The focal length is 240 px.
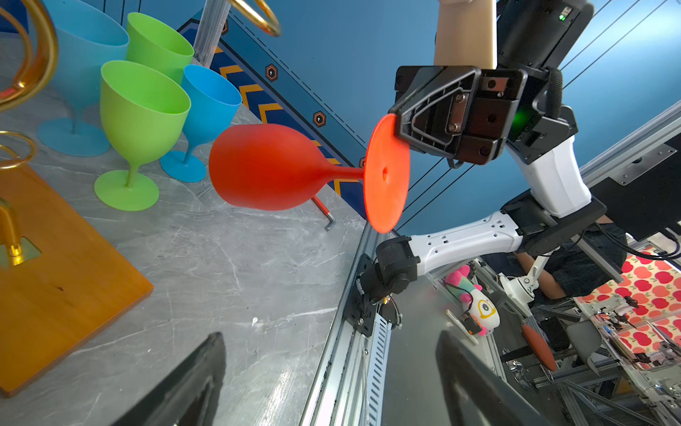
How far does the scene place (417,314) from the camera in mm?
633

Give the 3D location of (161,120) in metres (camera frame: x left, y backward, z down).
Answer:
(0.189, -0.265, -0.092)

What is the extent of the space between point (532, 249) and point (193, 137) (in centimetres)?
60.4

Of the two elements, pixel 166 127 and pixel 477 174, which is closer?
pixel 166 127

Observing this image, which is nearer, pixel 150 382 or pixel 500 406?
pixel 500 406

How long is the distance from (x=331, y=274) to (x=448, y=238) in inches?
9.75

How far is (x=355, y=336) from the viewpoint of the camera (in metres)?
0.462

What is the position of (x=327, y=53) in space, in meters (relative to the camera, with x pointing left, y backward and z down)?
(0.014, -0.671, -0.408)

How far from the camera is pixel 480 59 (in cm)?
18.9

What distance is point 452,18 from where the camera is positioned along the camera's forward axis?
0.614ft

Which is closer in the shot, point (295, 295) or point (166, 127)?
point (166, 127)

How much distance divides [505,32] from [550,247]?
357mm

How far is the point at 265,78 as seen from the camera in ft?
2.465

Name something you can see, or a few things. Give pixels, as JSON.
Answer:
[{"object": "matte red plastic wine glass", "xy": [269, 166]}]

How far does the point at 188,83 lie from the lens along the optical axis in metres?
0.332

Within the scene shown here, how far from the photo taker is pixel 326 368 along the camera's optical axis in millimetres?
392

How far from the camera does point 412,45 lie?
604mm

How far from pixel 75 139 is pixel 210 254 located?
247mm
